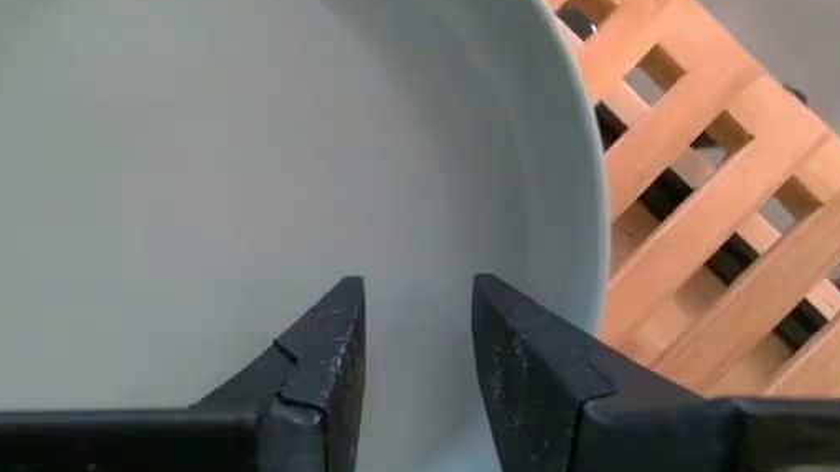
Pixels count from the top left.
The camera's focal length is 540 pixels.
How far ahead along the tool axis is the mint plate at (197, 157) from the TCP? approx. 0.05m
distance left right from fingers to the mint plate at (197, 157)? 0.06m to the left
